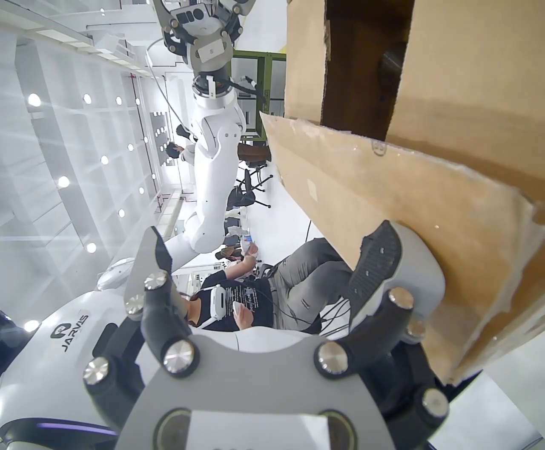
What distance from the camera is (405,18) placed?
0.216 metres

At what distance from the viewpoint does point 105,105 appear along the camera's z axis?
6.502 meters

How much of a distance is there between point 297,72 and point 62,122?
7654 millimetres

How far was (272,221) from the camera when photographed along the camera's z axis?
3.441m

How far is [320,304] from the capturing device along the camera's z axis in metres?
0.948

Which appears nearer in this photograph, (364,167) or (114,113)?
(364,167)

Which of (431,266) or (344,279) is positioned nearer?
(431,266)

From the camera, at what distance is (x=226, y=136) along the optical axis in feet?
1.322

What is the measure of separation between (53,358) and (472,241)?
0.533m

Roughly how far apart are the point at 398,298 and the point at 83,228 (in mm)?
7507

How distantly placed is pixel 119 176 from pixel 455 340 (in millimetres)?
8605

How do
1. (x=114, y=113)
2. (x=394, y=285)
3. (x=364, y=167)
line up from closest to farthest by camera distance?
1. (x=394, y=285)
2. (x=364, y=167)
3. (x=114, y=113)

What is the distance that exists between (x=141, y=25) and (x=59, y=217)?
19.404 feet

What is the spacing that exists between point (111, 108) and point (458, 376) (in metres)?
9.348

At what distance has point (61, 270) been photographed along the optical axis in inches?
188.45

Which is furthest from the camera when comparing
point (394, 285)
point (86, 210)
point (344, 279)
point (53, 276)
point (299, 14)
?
point (86, 210)

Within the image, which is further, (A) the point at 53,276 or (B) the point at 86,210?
(B) the point at 86,210

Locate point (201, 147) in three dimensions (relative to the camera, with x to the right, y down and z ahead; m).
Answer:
(-0.135, -0.145, 0.426)

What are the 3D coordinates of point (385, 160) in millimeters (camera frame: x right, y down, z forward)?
(59, -27, 98)

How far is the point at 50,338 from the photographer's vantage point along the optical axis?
1.057 ft

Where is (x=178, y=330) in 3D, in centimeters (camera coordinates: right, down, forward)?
(-2.9, 3.8, 6.7)

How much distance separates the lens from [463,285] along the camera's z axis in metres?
0.074

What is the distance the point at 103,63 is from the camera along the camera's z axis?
21.152 ft
